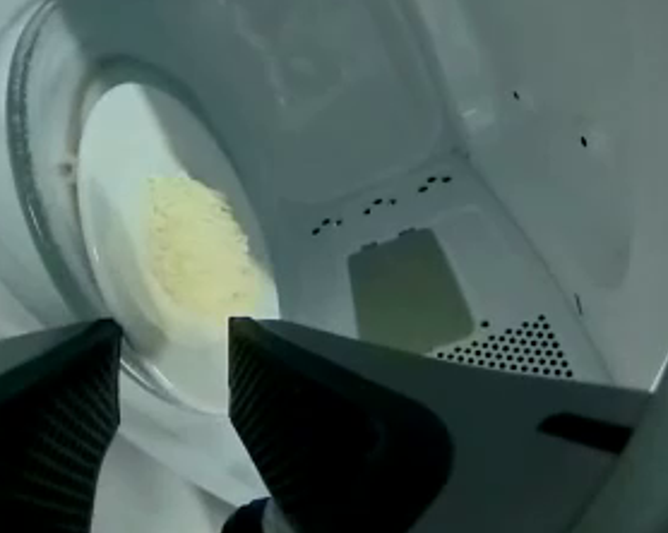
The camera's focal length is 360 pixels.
> dist point [246, 44] to point [460, 250]?
(1) 0.089 metres
(2) 0.141 metres
(3) 0.224 metres
(3)
> From the camera's point of view, which is nearer: point [414, 181] or point [246, 44]?
(1) point [246, 44]
(2) point [414, 181]
(1)
> How far off is point [416, 298] from whoever took this picture?
(1) 0.266 metres
(2) 0.162 metres
(1)
> Depth estimate for point [6, 20], please.
(1) 0.075 metres
(2) 0.008 metres
(3) 0.036 metres
(4) 0.017 metres
(1)
> how far past point [505, 6] is point [460, 250], depth-wise
(1) 0.502 metres
(2) 0.180 metres
(3) 0.108 metres
(4) 0.301 metres
(3)
> Between point [6, 20] and point [414, 181], what's the distance?
(1) 0.324 metres
(2) 0.175 metres
(3) 1.108 metres
(4) 0.599 metres
(1)
